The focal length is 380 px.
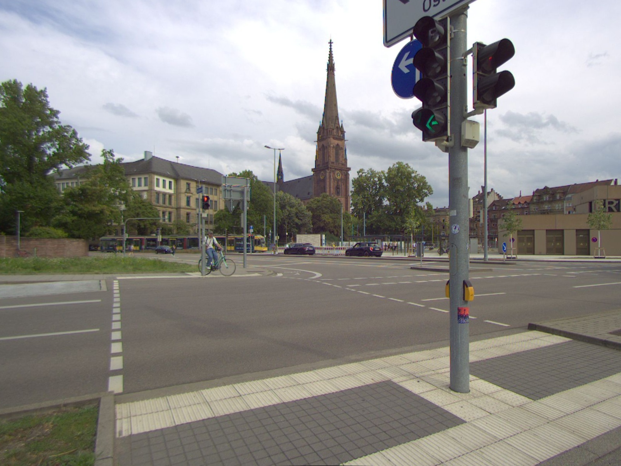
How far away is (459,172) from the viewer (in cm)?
361

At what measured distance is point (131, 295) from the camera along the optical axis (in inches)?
349

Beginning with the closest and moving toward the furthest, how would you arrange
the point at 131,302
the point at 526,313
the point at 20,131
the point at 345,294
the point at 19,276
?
the point at 526,313 → the point at 131,302 → the point at 345,294 → the point at 19,276 → the point at 20,131

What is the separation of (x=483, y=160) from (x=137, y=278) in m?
20.7

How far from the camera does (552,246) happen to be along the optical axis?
4302 cm

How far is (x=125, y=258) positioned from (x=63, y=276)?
907 cm

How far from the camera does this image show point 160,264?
18459mm

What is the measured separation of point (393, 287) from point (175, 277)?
706cm

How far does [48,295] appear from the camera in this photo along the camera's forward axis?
874 centimetres

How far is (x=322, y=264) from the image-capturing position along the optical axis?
2310 centimetres

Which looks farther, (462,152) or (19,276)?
(19,276)

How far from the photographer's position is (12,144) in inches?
2123

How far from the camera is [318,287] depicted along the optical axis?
10546mm

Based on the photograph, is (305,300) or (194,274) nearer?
(305,300)

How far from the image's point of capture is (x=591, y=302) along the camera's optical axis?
8.22 meters

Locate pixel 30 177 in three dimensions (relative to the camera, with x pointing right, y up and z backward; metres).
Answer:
(-38.08, 7.23, -54.11)

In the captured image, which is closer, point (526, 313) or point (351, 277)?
point (526, 313)

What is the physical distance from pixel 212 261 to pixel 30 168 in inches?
2055

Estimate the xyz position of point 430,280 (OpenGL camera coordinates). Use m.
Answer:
(3.91, -1.50, -12.25)

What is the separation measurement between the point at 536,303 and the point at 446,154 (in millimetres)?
6220

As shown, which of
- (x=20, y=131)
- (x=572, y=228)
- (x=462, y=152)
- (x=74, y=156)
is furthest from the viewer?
(x=74, y=156)

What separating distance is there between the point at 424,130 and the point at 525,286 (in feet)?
30.8

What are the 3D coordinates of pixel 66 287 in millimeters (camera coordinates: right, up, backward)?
(-6186, -1331, -10013)
